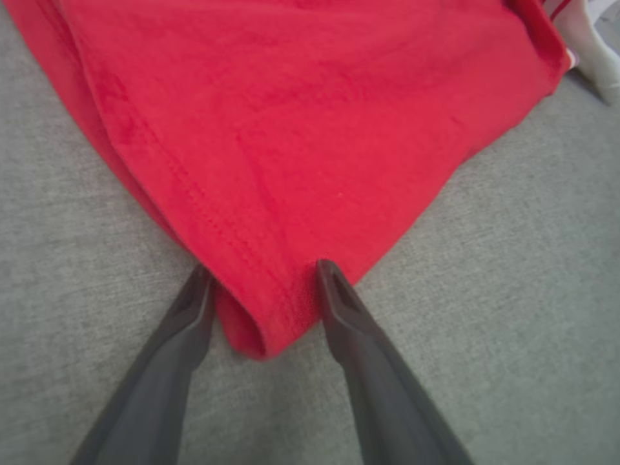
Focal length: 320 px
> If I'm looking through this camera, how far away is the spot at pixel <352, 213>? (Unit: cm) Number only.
11.7
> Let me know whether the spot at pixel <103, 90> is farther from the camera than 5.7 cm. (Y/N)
Y
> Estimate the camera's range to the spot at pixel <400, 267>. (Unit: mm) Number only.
120
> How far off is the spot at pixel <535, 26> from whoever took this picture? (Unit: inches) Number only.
8.0
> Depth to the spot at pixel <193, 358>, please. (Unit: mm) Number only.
75
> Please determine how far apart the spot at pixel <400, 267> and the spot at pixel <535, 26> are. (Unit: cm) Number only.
19.3
